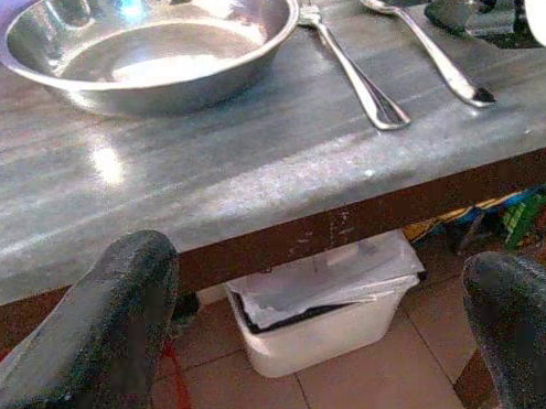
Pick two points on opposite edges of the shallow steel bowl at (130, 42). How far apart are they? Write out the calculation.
Real span ~ 14.2 cm
Opposite edges: (0, 42), (280, 42)
Span in pixels = 280 - 0 = 280 px
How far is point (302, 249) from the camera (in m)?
0.200
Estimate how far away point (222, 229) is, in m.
0.178
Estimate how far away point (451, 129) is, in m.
0.209
